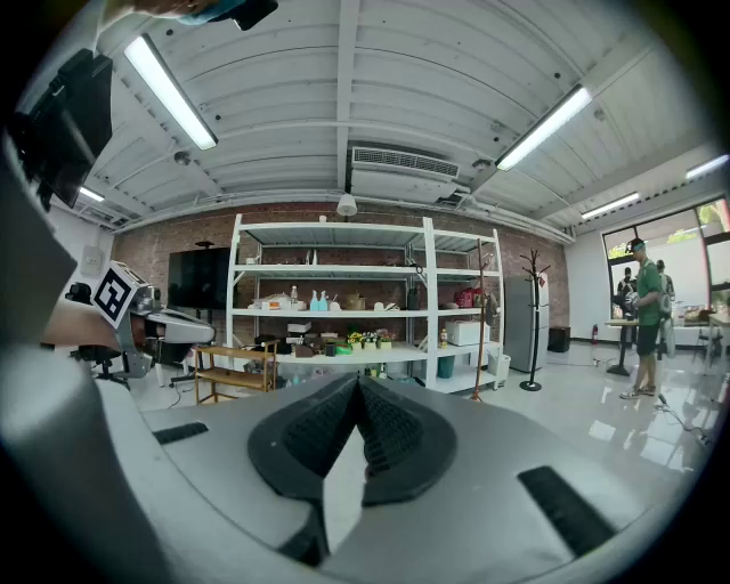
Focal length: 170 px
Q: i need the depth for the point at (x=394, y=297)
I need it in feet.
A: That's 7.4 ft.
Q: What depth does the camera see the point at (x=270, y=323) at (feet)?
A: Looks like 6.7 ft.
Q: Find the distance between the point at (x=394, y=297) and the point at (x=275, y=188). I need it in feet.
A: It comes to 8.1 ft.
Q: How far into the scene is the point at (x=480, y=204), counting from the camera (feet)?
A: 6.8 ft or so.
Q: What's the distance to the point at (x=511, y=227) from the camera position (feet)?
A: It's roughly 8.7 ft from the lens.
